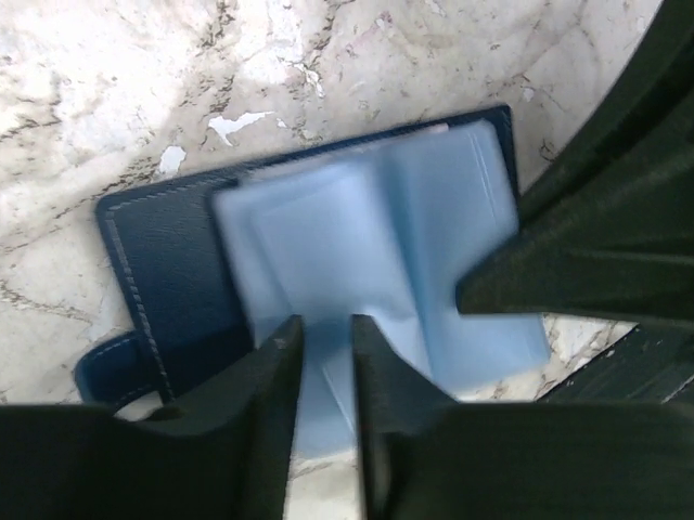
Tell me how far into the scene the point at 632,281 sits, measured from the camera. I need it in cm.

14.2

How far are the point at 281,455 and the point at 254,222 from each other? I need it in cm.

6.8

Tell me the distance from the viewpoint to the point at 182,72. I need it in cm.

14.0

From where this photo was taken, how far away is the point at 345,211? I need it in cm.

14.2

